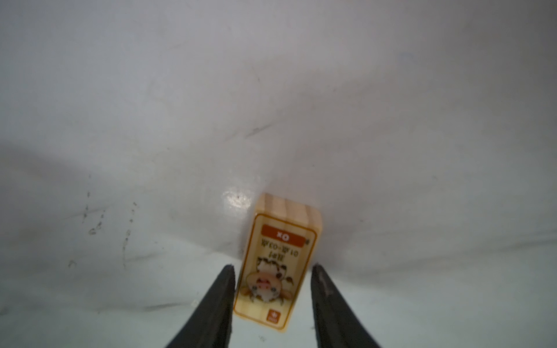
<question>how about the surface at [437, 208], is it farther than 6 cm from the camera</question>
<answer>Yes</answer>
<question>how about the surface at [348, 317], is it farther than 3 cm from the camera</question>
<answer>Yes</answer>
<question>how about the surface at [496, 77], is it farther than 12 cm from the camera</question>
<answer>No</answer>
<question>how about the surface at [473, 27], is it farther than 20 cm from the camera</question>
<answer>No</answer>
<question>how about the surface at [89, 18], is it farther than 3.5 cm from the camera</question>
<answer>Yes</answer>
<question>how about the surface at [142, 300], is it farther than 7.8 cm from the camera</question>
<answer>Yes</answer>
